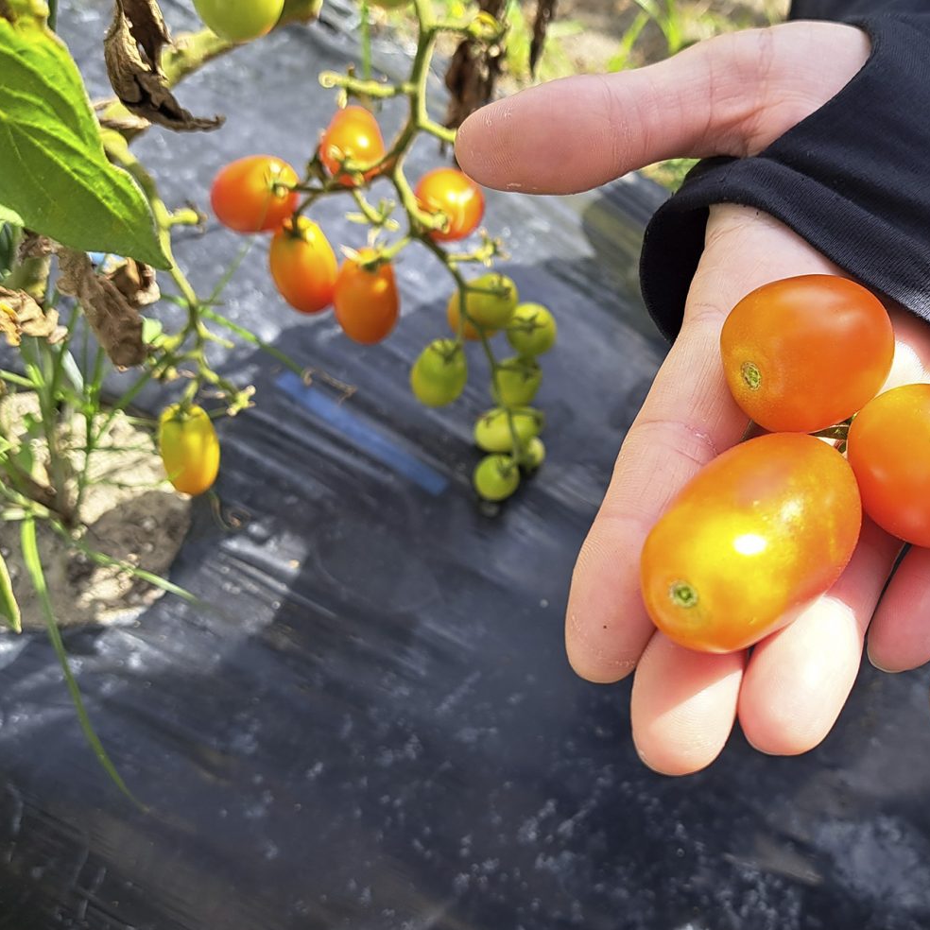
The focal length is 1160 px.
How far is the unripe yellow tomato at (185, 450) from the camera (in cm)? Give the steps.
Endpoints: (182, 404), (196, 495)
True span ≈ 2.1 cm
Apparent span = sqrt((196 - 182)^2 + (495 - 404)^2) = 92 px
Distance = focal length * true span / apparent span = 1160 * 2.1 / 92 = 26.5 cm
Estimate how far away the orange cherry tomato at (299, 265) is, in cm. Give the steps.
Endpoints: (303, 216), (303, 313)
True span ≈ 2.4 cm
Apparent span = 313 - 216 = 97 px
Distance = focal length * true span / apparent span = 1160 * 2.4 / 97 = 28.7 cm
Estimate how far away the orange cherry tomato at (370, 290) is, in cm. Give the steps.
Endpoints: (366, 249), (366, 344)
True span ≈ 2.3 cm
Apparent span = 344 - 249 = 95 px
Distance = focal length * true span / apparent span = 1160 * 2.3 / 95 = 28.1 cm
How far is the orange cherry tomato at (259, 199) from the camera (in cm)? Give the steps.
Endpoints: (210, 194), (298, 194)
True span ≈ 2.1 cm
Apparent span = 298 - 210 = 88 px
Distance = focal length * true span / apparent span = 1160 * 2.1 / 88 = 27.7 cm
